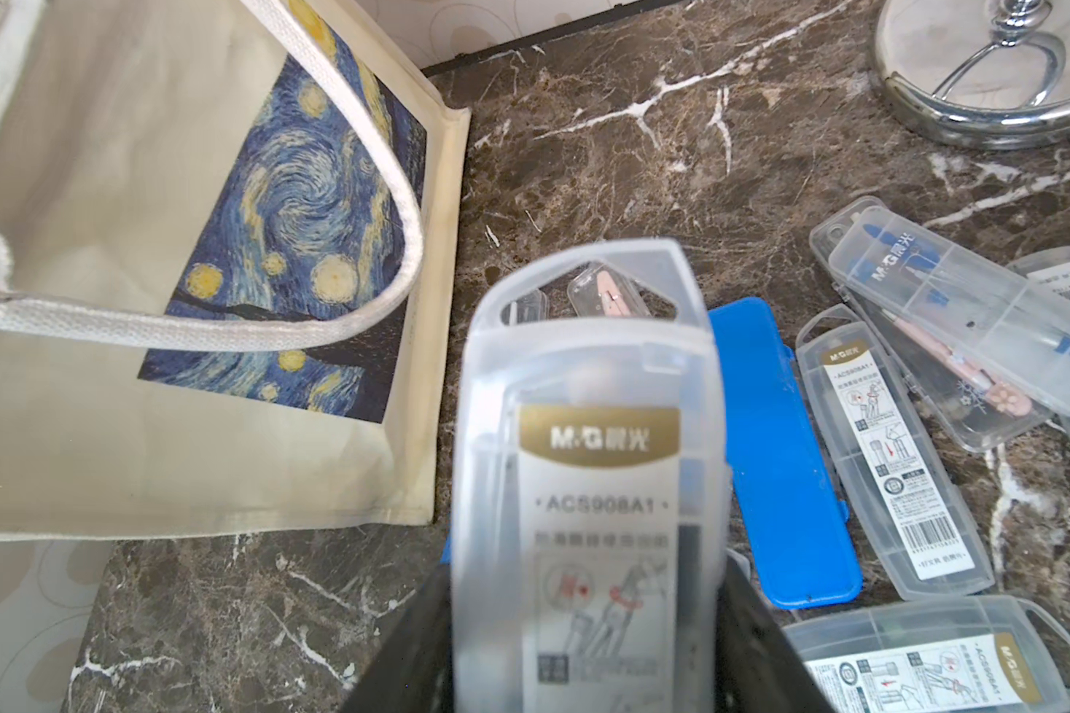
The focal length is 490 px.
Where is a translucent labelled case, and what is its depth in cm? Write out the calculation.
Pixel: (1040, 341)
Endpoints: (958, 353), (1002, 268)
Apparent size = sqrt((1002 - 958)**2 + (353 - 268)**2) = 96 px
Physical size ~ 4.4 cm
Depth = focal length * physical size / apparent size = 490 * 4.4 / 96 = 22.5 cm
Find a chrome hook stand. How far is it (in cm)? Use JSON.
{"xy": [1011, 59], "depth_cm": 27.5}
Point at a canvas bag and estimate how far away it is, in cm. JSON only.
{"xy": [112, 10], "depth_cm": 18.5}
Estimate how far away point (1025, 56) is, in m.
0.272
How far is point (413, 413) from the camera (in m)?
0.366
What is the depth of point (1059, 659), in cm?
21.8
